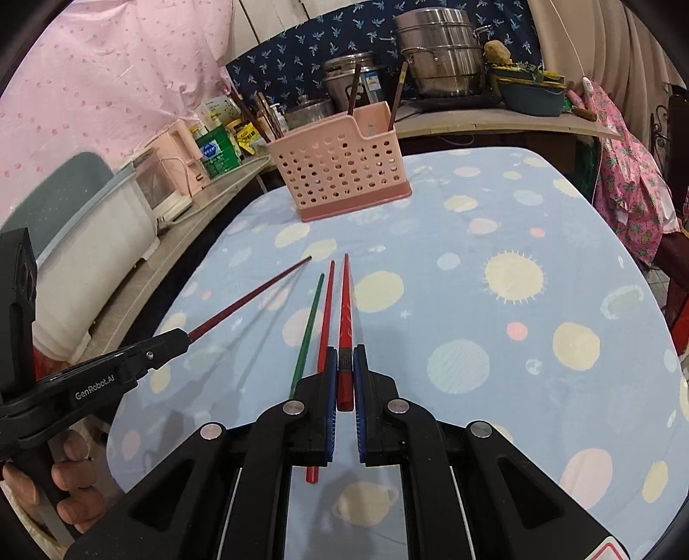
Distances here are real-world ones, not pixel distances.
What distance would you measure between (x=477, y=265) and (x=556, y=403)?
156 mm

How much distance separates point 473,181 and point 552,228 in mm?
162

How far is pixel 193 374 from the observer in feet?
0.88

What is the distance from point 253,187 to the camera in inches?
27.22

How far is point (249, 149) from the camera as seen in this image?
93.6cm

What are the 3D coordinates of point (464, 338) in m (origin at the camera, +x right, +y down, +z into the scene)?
(0.095, 0.040, 0.199)

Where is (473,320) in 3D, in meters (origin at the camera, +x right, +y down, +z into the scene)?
(0.108, 0.026, 0.207)

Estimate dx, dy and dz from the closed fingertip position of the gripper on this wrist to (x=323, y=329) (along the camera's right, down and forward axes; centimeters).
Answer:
(-2.3, 0.2, 12.3)

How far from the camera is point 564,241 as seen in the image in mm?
222

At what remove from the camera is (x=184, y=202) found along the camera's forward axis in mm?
573

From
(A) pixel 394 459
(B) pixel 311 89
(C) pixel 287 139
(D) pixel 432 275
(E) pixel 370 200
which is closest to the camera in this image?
(A) pixel 394 459

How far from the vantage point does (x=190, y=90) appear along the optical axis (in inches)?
30.07

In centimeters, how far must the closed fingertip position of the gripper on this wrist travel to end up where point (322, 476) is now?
10.3

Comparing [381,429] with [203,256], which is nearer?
[381,429]

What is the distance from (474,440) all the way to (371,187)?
0.37 m

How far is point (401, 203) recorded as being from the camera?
1.227ft

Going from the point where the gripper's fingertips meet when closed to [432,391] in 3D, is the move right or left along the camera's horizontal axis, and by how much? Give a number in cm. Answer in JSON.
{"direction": "right", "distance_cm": 6.2}

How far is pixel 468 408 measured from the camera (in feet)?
0.53

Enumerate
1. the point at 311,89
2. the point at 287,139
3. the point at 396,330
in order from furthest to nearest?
1. the point at 311,89
2. the point at 287,139
3. the point at 396,330

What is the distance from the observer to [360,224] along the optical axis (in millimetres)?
367

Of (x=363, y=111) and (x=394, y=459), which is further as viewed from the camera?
(x=363, y=111)

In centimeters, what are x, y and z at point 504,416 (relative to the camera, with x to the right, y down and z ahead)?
(10.9, 8.7, 14.5)

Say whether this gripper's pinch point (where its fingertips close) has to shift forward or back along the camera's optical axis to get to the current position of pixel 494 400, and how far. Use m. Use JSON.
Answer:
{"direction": "forward", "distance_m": 0.027}

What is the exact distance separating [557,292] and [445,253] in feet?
0.42

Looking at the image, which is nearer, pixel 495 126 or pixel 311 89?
pixel 495 126

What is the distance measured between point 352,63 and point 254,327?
0.91 meters

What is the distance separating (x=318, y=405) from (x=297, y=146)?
0.35 m
